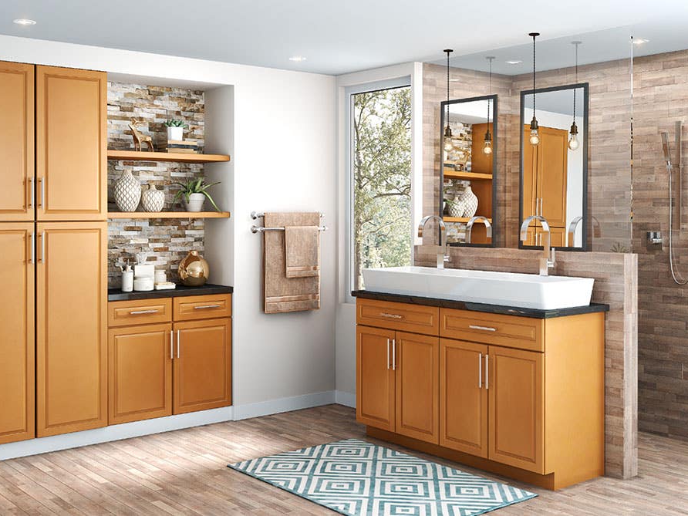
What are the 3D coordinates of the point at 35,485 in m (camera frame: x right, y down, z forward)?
(-1.63, 1.20, 4.35)

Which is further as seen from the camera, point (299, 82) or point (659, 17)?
point (299, 82)

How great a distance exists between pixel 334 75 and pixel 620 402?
3.29 metres

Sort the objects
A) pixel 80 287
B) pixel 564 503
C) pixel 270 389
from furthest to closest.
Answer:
pixel 270 389
pixel 80 287
pixel 564 503

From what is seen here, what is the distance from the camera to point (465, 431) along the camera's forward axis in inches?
177

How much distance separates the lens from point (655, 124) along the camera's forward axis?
5.28 meters

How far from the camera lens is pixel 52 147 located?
4.93 metres

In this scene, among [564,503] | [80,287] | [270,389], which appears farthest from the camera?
[270,389]

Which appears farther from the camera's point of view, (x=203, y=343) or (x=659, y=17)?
(x=203, y=343)

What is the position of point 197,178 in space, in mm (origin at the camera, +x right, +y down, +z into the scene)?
(-1072, -584, 6014)

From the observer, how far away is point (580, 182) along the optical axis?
4523mm

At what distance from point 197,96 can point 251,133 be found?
55cm

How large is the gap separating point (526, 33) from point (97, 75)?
8.57 feet

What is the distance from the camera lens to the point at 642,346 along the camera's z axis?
17.8ft

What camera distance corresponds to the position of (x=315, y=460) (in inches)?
186

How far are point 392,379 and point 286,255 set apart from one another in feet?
4.60

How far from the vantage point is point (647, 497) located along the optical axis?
4.02 meters

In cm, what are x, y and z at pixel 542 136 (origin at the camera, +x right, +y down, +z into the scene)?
(116, -71, 473)

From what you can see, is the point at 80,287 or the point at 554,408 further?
the point at 80,287

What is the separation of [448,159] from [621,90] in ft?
4.27

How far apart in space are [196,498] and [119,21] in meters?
2.52

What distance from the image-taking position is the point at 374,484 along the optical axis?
4267 millimetres

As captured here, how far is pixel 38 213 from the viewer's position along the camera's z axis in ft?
16.1
